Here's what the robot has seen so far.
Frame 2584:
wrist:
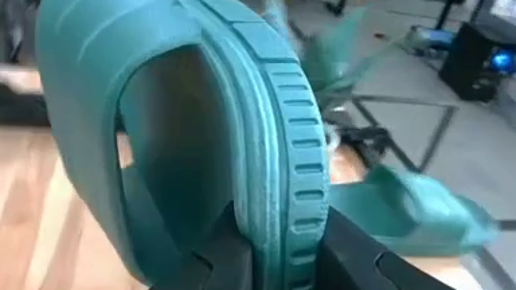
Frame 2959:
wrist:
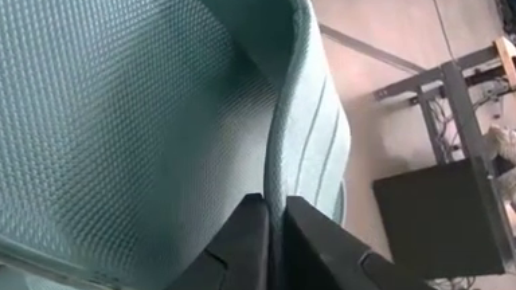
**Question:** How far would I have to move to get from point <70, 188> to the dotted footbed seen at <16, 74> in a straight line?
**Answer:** 0.03 meters

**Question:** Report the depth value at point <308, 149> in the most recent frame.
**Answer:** 0.13 meters

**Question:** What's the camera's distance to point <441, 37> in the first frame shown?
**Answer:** 3.83 meters

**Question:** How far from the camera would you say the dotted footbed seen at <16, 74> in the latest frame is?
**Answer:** 0.11 meters

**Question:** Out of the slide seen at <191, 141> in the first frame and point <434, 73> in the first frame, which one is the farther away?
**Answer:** Point <434, 73> in the first frame

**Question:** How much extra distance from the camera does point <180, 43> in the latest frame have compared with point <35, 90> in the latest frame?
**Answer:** 0.04 meters

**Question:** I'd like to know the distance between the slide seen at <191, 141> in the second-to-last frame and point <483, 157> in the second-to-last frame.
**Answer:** 2.79 meters

